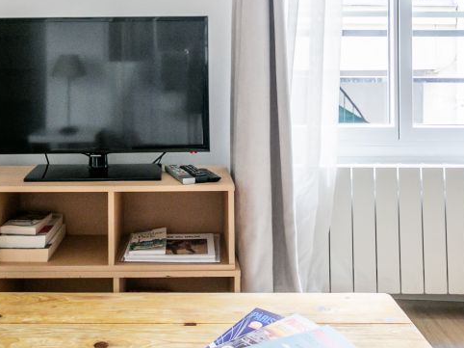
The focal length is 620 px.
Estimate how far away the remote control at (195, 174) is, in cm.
208.8
